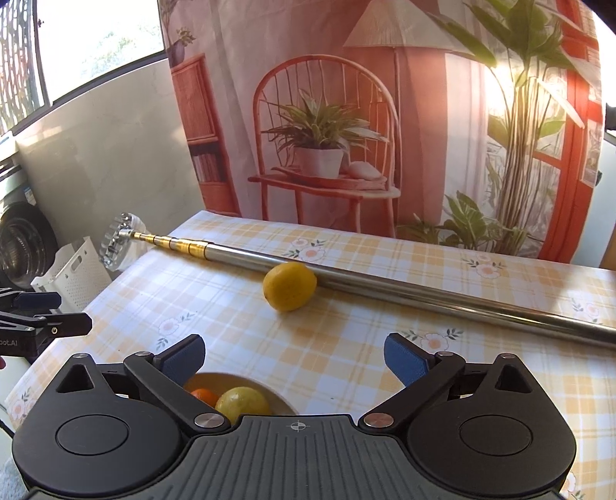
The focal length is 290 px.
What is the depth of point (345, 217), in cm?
78.2
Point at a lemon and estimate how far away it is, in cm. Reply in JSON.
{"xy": [289, 285], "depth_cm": 31.8}
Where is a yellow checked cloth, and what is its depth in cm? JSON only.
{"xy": [319, 355], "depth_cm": 28.8}
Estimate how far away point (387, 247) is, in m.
0.428
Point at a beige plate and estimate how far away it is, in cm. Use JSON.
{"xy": [219, 382], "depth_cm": 24.8}
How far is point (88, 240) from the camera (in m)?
1.026
